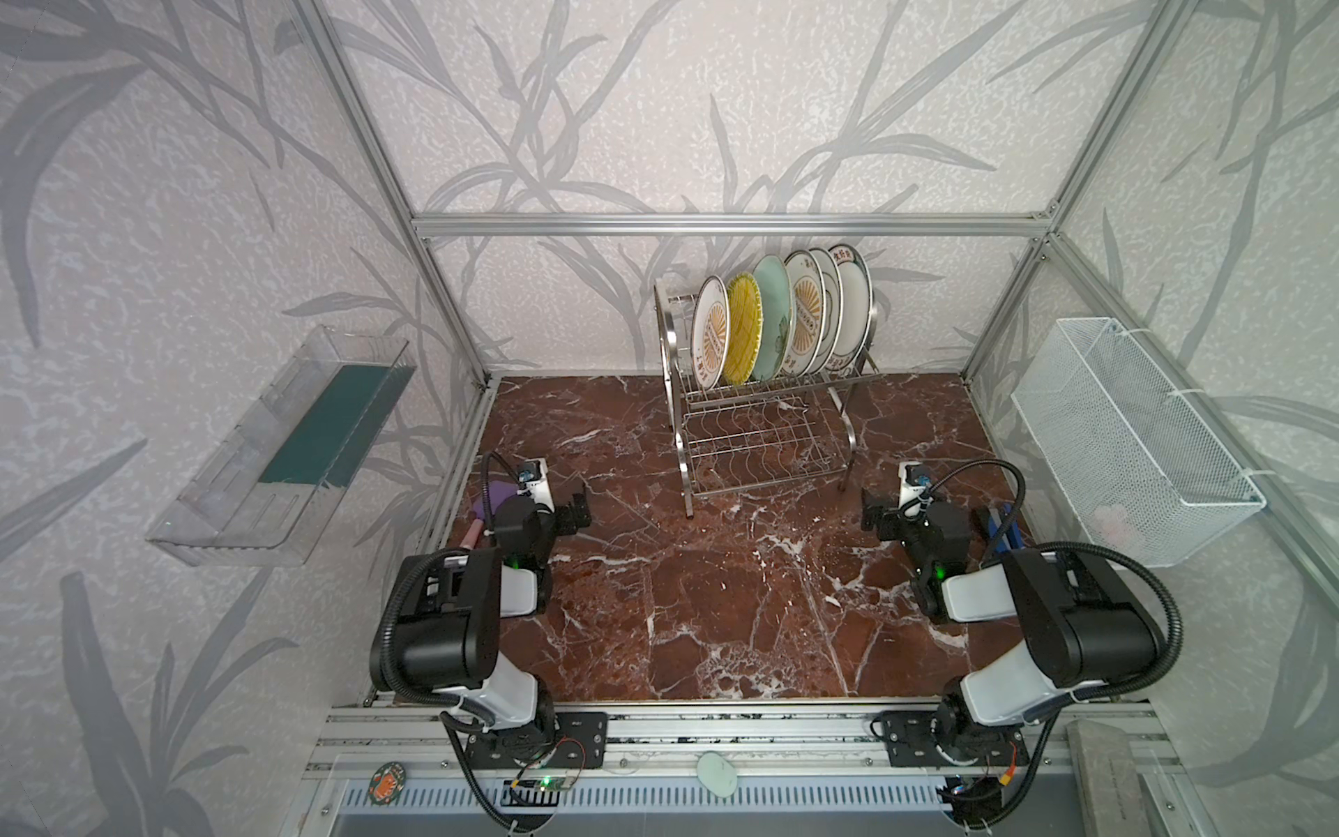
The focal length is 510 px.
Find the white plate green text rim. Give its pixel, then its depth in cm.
(856, 319), 79.5 cm
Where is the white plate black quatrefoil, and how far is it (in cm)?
(826, 262), 75.3 cm
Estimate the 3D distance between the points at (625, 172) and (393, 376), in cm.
51.7
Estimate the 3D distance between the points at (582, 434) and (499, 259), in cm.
39.6
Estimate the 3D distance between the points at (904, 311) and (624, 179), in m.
0.670
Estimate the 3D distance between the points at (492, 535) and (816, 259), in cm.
60.6
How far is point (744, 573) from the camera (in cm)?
92.3
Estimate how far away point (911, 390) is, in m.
1.219
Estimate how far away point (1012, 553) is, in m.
0.529
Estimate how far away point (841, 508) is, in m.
1.009
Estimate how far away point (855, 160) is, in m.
0.904
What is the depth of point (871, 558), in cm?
94.0
